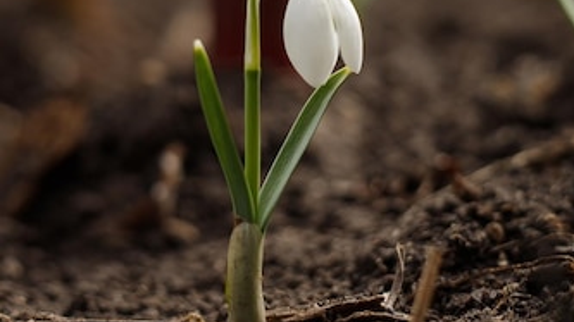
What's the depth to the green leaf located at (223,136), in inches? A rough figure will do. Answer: 11 inches.
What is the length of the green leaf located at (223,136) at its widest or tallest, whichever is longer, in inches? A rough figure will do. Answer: 1 inch.
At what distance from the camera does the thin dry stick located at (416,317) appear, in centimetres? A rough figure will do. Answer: 27 centimetres.
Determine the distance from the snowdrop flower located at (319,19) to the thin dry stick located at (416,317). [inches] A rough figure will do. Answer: 2 inches.
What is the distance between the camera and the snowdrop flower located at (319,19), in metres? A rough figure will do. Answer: 0.27 metres.
